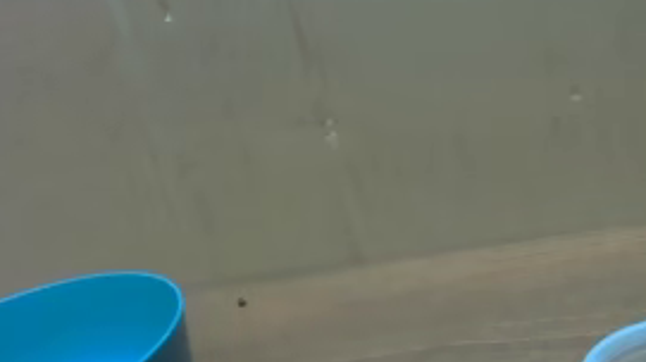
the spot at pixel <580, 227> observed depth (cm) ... 59.5
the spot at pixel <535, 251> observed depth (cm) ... 58.7
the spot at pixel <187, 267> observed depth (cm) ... 69.7
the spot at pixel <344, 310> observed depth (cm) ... 58.0
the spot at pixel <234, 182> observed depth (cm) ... 65.8
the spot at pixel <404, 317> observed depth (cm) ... 54.2
